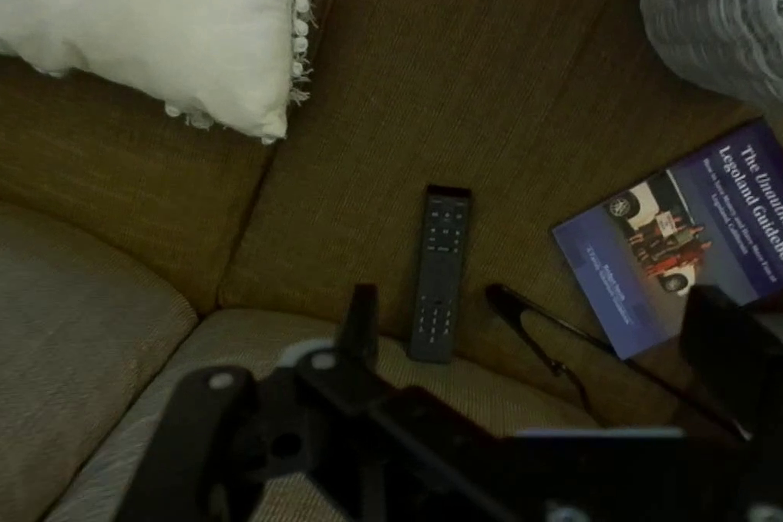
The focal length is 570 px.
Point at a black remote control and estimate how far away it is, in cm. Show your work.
Location: (449, 200)
Edges: (428, 361), (450, 187)
Size in pixels = sqrt((450 - 428)^2 + (361 - 187)^2) = 175 px
Real size ≈ 17.9 cm
Distance from the camera = focal length * real size / size in pixels = 570 * 17.9 / 175 = 58.3 cm
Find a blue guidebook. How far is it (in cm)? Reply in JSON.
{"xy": [716, 223], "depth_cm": 55.7}
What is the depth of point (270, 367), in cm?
48.5
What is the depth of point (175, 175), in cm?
58.1
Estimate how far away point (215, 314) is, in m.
0.620
